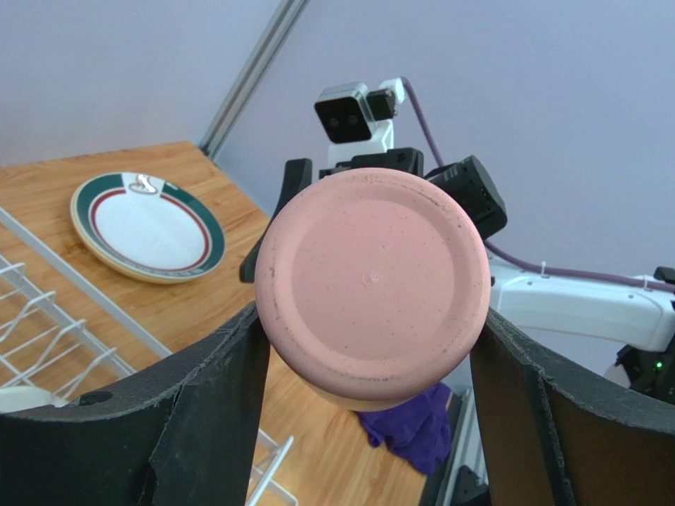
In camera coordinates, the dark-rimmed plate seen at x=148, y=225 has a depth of 26.3in.
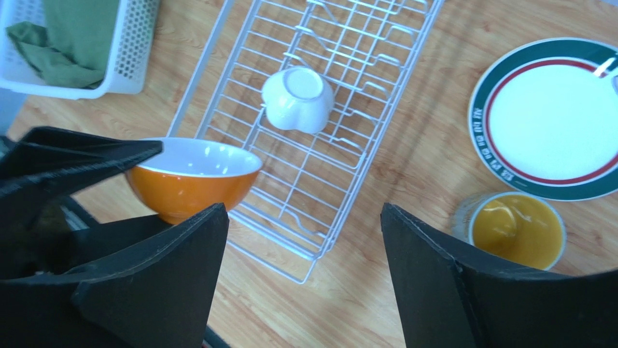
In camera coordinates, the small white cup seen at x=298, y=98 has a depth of 14.8in.
